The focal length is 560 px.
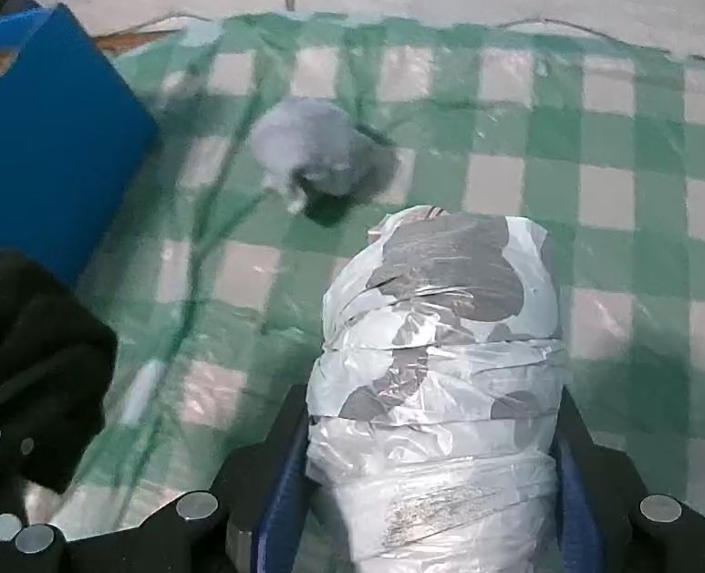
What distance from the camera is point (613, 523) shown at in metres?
0.07

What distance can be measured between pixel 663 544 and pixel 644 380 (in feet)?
0.61

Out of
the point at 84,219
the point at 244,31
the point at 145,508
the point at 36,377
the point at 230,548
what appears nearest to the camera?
the point at 230,548

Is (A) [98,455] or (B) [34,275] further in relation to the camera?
(A) [98,455]

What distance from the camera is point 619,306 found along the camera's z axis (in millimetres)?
245

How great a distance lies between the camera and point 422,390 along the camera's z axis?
8.9 centimetres

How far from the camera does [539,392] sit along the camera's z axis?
92mm

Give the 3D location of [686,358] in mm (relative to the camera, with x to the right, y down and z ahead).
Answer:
(153, 35, 227)

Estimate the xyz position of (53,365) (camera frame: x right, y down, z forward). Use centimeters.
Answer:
(-8.5, 2.3, 14.3)

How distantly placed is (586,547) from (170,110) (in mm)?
346

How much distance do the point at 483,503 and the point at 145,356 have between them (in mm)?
225

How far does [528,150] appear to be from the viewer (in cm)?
28.5

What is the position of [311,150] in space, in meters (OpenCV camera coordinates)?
(-0.020, -0.064, 0.261)

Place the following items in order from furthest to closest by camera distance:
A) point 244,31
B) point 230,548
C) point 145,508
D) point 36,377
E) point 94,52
point 244,31 > point 94,52 > point 145,508 > point 36,377 > point 230,548

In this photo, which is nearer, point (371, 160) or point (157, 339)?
point (157, 339)

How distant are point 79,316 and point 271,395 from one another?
120mm

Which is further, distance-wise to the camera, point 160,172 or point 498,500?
point 160,172

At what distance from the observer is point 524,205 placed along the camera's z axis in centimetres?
27.6

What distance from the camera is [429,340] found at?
9.1 centimetres

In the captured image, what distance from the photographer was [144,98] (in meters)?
0.36

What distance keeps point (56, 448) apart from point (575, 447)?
0.433ft

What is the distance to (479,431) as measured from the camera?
87 mm

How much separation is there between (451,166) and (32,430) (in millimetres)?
238
